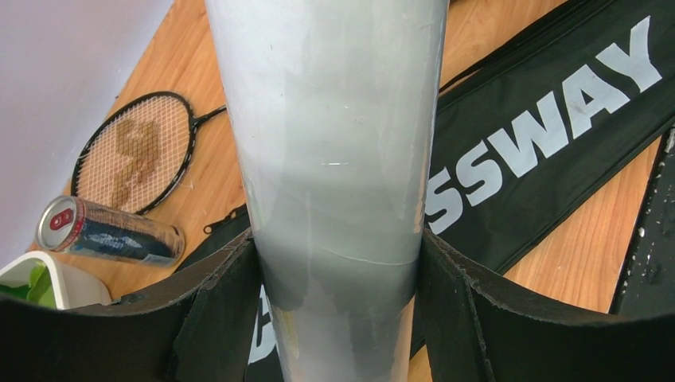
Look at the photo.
width check, the can vs 10 cm: is it wider
[A] Yes [B] No
[B] No
What distance is there between the white cylindrical tube at pixel column 329, row 63 and the can at pixel column 90, row 230?
[A] 34.2 cm [B] 102.6 cm [C] 59.2 cm
[A] 34.2 cm
Of the white cylindrical tube and the can, which is a longer way from the camera?
[A] the white cylindrical tube [B] the can
[B] the can
